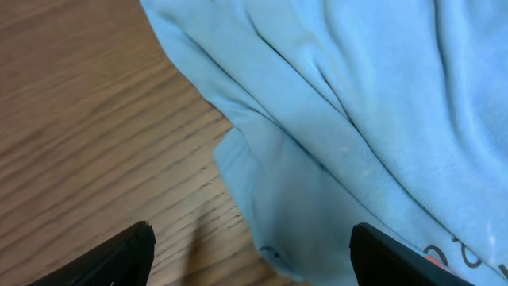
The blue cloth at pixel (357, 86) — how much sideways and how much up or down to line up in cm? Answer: right by 6.3, then up by 3.7
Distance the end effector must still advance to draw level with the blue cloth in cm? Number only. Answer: 8.3
